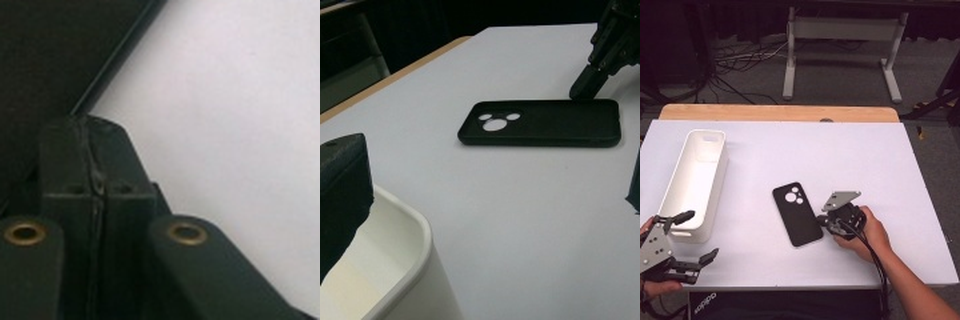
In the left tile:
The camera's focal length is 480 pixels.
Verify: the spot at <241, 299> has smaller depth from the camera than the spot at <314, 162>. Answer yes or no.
Yes

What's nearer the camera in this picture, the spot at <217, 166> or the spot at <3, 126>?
spot at <3, 126>

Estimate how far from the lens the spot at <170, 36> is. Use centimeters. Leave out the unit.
13.6

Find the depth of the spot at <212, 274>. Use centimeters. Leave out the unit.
6.1

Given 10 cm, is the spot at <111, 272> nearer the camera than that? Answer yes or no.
Yes

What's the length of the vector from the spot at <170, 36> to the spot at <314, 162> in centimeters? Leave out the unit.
4.9

